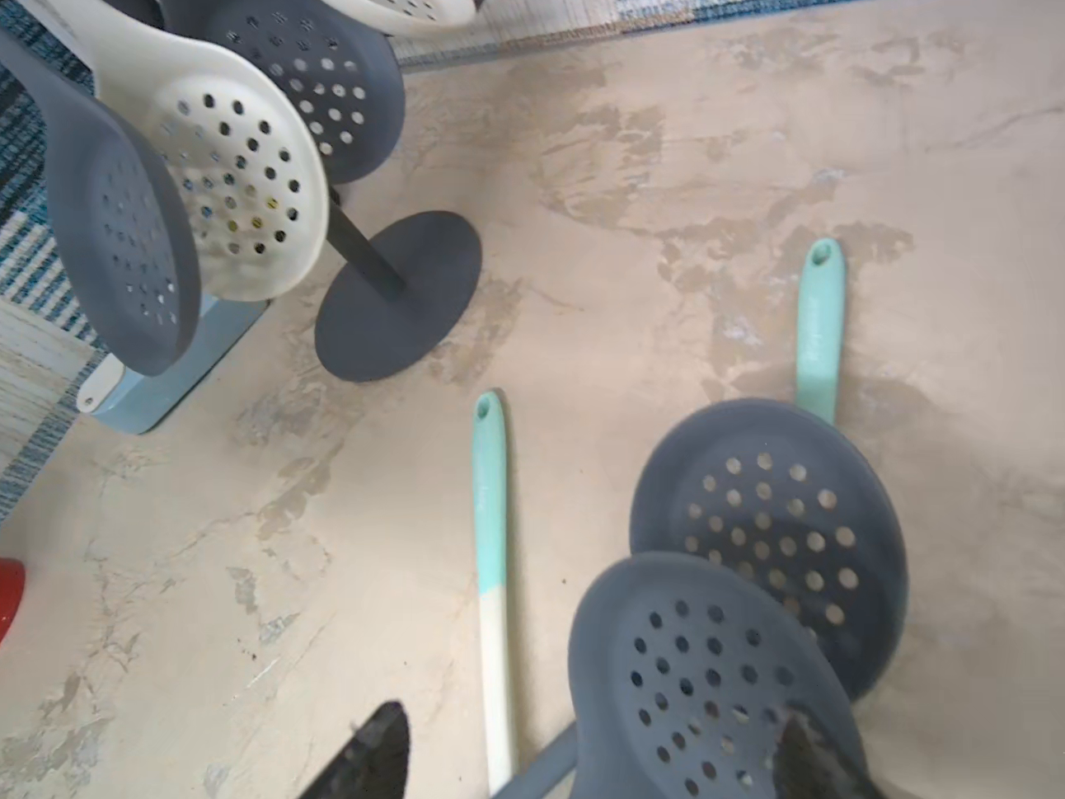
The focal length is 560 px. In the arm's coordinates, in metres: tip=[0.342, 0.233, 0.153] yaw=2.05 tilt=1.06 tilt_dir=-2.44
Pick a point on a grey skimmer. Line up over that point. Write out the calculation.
Grey skimmer: at (692, 709)
Spot straight below the gripper: (714, 772)
Offset right in the image ≈ -0.005 m
Offset up in the image ≈ 0.016 m
Image right, in the arm's axes = (cos(yaw), sin(yaw)) = (cos(2.05), sin(2.05)) = (-0.461, 0.887)
Image up, in the arm's axes = (-sin(yaw), cos(yaw)) = (-0.887, -0.461)
Move = offset right * image right + offset up * image up = -0.005 * (-0.461, 0.887) + 0.016 * (-0.887, -0.461) = (-0.012, -0.012) m
Target = tip + move = (0.342, 0.233) + (-0.012, -0.012) = (0.330, 0.221) m
Distance to move = sqrt((-0.012)^2 + (-0.012)^2) = 0.017 m
Lined up before the move (within 0.02 m)? 0.017 < 0.02, so yes
